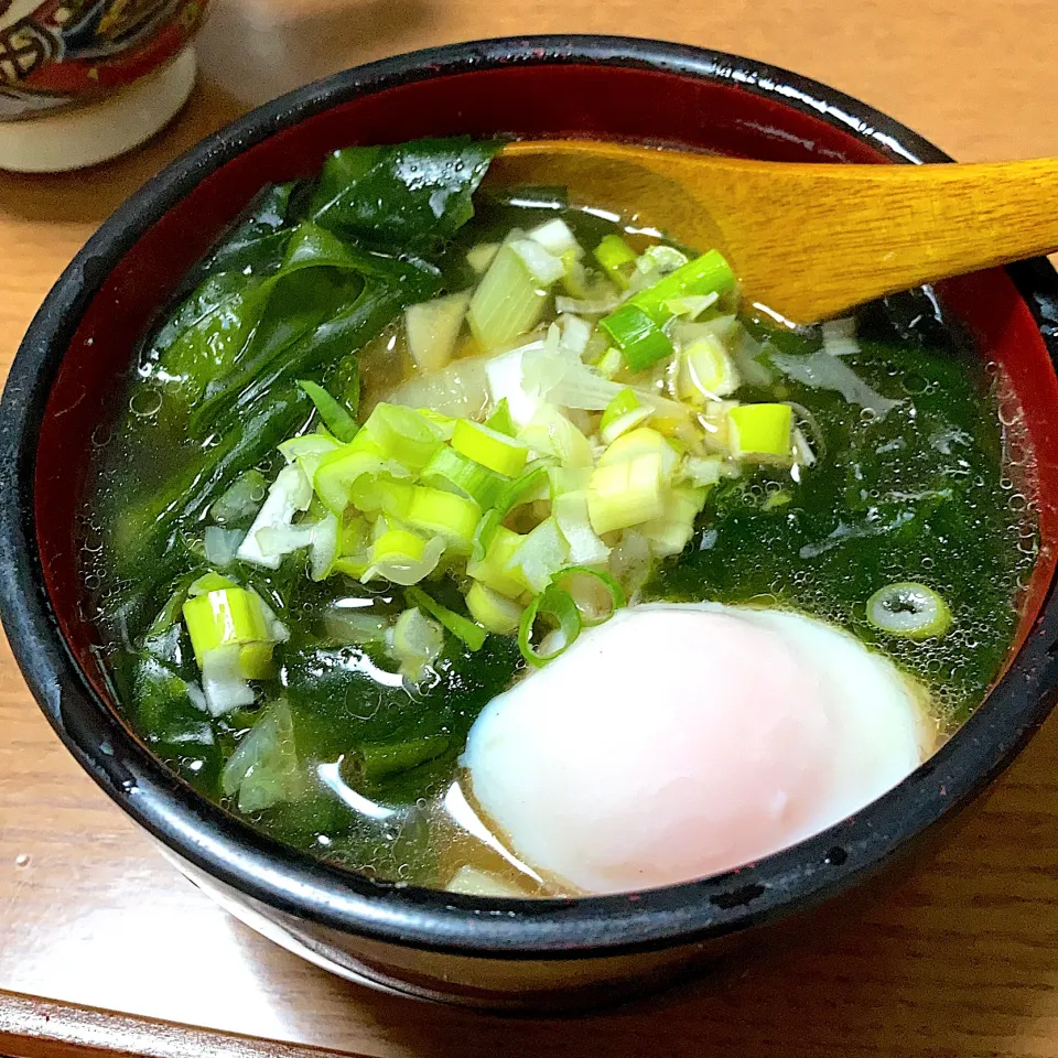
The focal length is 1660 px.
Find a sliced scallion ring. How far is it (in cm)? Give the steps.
Pixel: (909, 611)
Opposite edges: (867, 604), (950, 618)
Size in the image = √((950 − 867)² + (618 − 604)²) = 84 px
Actual size ≈ 1.1 cm
Distance = focal length × actual size ÷ size in the image = 1660 × 1.1 ÷ 84 = 21.7 cm
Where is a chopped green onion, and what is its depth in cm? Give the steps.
Pixel: (686, 284)
Opposite edges: (637, 308), (729, 265)
Size in the image = √((729 − 637)² + (308 − 265)²) = 102 px
Actual size ≈ 1.5 cm
Distance = focal length × actual size ÷ size in the image = 1660 × 1.5 ÷ 102 = 24.4 cm
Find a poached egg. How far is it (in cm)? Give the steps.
Pixel: (690, 745)
Opposite edges: (472, 788), (921, 699)
Size in the image = √((921 − 472)² + (788 − 699)²) = 458 px
Actual size ≈ 5.5 cm
Distance = focal length × actual size ÷ size in the image = 1660 × 5.5 ÷ 458 = 19.9 cm
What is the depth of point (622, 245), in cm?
25.0
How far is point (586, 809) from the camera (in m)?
0.196
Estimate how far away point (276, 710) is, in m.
0.207
